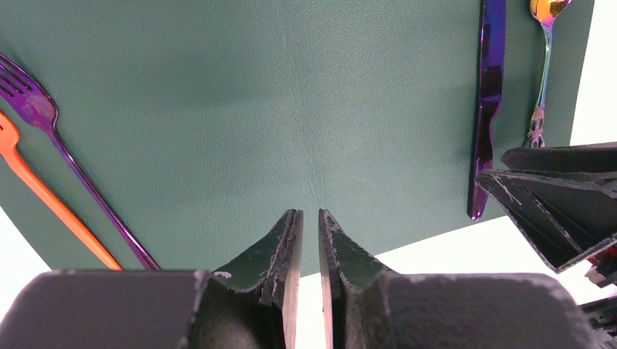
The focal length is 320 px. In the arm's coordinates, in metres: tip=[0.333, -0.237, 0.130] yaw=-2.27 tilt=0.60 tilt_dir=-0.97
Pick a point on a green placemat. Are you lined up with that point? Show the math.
Green placemat: at (251, 108)
Spot straight below the gripper: (288, 163)
Error right in the image ≈ -0.025 m
Error up in the image ≈ 0.043 m
Image right, in the arm's axes = (cos(yaw), sin(yaw)) = (cos(-2.27), sin(-2.27)) = (-0.644, -0.765)
Image up, in the arm's axes = (-sin(yaw), cos(yaw)) = (0.765, -0.644)
Move = error right × image right + error up × image up = -0.025 × (-0.644, -0.765) + 0.043 × (0.765, -0.644) = (0.049, -0.009) m
Target = tip + move = (0.333, -0.237) + (0.049, -0.009) = (0.382, -0.246) m
Distance to move = √(0.049² + (-0.009)²) = 0.050 m
Lined up (within 0.02 m)? 0.050 ≥ 0.02, so no
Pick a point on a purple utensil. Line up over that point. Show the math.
Purple utensil: at (484, 99)
Spot straight below the gripper: (288, 163)
Error right in the image ≈ 0.150 m
Error up in the image ≈ 0.048 m
Image right, in the arm's axes = (cos(yaw), sin(yaw)) = (cos(-2.27), sin(-2.27)) = (-0.644, -0.765)
Image up, in the arm's axes = (-sin(yaw), cos(yaw)) = (0.765, -0.644)
Move = error right × image right + error up × image up = 0.150 × (-0.644, -0.765) + 0.048 × (0.765, -0.644) = (-0.060, -0.146) m
Target = tip + move = (0.333, -0.237) + (-0.060, -0.146) = (0.273, -0.383) m
Distance to move = √((-0.060)² + (-0.146)²) = 0.158 m
Lined up before moving (within 0.02 m)? 0.158 ≥ 0.02, so no
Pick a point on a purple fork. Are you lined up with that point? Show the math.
Purple fork: at (24, 94)
Spot straight below the gripper: (288, 163)
Error right in the image ≈ -0.168 m
Error up in the image ≈ 0.055 m
Image right, in the arm's axes = (cos(yaw), sin(yaw)) = (cos(-2.27), sin(-2.27)) = (-0.644, -0.765)
Image up, in the arm's axes = (-sin(yaw), cos(yaw)) = (0.765, -0.644)
Move = error right × image right + error up × image up = -0.168 × (-0.644, -0.765) + 0.055 × (0.765, -0.644) = (0.150, 0.093) m
Target = tip + move = (0.333, -0.237) + (0.150, 0.093) = (0.483, -0.144) m
Distance to move = √(0.150² + 0.093²) = 0.176 m
Lined up (within 0.02 m)? 0.176 ≥ 0.02, so no
